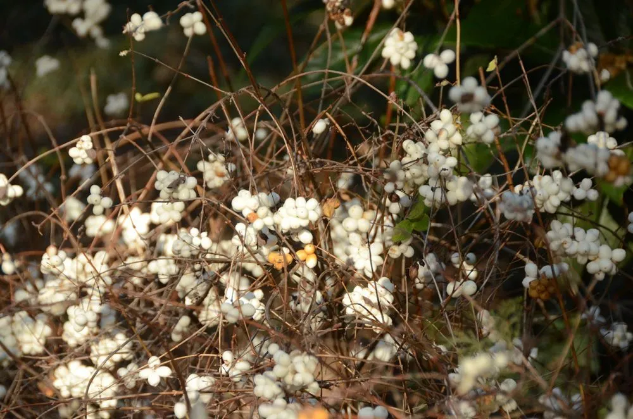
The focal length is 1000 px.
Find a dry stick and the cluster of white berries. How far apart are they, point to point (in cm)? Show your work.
Dry stick: pixel (107, 142), depth ≈ 96.6 cm
Cluster of white berries: pixel (585, 248), depth ≈ 72.2 cm
Difference across the image ≈ 40.7 cm
Depth difference = 96.6 − 72.2 = 24.4 cm
Straight-line distance = √(difference across the image² + depth difference²) = √(40.7² + 24.4²) = 47.5 cm
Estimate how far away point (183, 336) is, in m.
0.853
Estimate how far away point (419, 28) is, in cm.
95.9
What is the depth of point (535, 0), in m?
0.977
